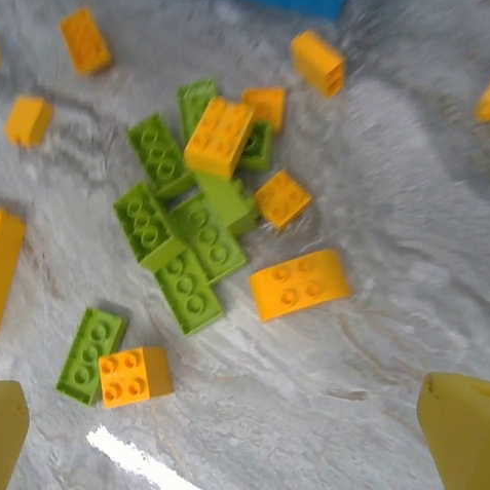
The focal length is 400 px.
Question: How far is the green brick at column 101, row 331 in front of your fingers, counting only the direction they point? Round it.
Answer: About 7 in.

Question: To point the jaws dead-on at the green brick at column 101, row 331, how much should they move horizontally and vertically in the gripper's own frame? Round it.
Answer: 3 in left, then 4 in down.

